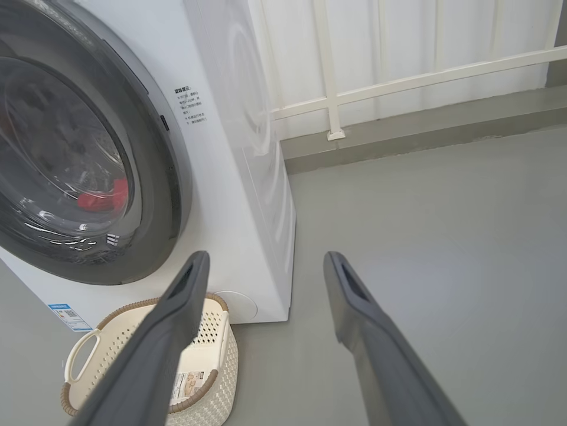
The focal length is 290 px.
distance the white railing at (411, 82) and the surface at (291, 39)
41.7 centimetres
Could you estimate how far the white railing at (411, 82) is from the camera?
98.2 centimetres
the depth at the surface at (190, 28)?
31.7 centimetres
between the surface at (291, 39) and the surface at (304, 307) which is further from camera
the surface at (291, 39)
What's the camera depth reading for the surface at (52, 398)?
59.9 centimetres
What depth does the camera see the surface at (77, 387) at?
45.3 centimetres
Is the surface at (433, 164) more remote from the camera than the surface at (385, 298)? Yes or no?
yes
